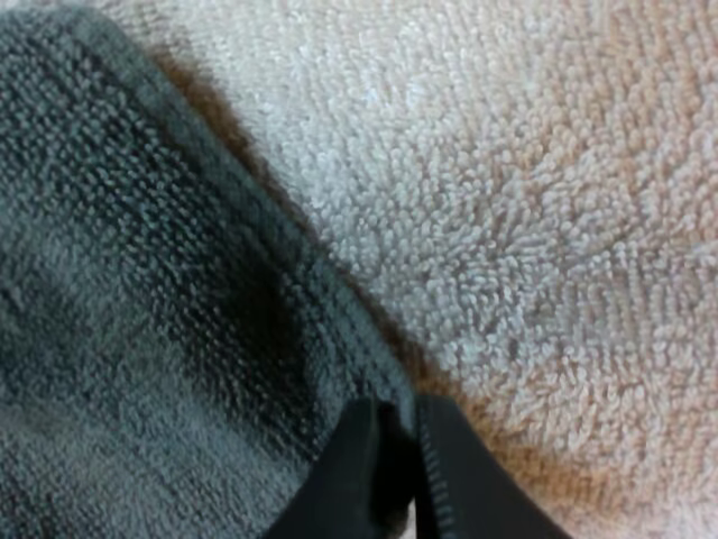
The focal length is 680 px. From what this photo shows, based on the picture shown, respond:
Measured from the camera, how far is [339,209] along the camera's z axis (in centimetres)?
13.5

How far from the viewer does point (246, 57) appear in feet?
0.434

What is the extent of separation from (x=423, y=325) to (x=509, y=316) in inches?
0.66

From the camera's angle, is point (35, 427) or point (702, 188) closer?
point (702, 188)

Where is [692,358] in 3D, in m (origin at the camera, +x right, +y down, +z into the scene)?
(0.061, 0.015, 0.129)

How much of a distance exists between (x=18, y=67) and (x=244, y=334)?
6.9cm

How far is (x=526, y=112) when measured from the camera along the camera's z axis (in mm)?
126

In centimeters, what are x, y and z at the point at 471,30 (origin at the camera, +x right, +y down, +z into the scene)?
(1.9, -4.5, 12.5)

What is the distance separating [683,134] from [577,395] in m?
0.052

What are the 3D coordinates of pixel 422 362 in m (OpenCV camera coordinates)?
(0.011, 0.016, 0.137)

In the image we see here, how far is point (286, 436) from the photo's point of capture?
0.143 m

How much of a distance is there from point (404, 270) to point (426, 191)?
0.016 meters

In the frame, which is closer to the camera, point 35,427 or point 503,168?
point 503,168

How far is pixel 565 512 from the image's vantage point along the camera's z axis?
13.7 centimetres

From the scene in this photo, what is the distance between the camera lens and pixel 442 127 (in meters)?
0.129

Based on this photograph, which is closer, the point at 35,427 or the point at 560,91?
the point at 560,91

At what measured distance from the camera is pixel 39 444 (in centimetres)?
15.5

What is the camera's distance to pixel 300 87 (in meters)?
0.132

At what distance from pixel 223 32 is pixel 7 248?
6.4cm

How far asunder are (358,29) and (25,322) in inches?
3.64

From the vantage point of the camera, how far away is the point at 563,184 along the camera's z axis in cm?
12.7
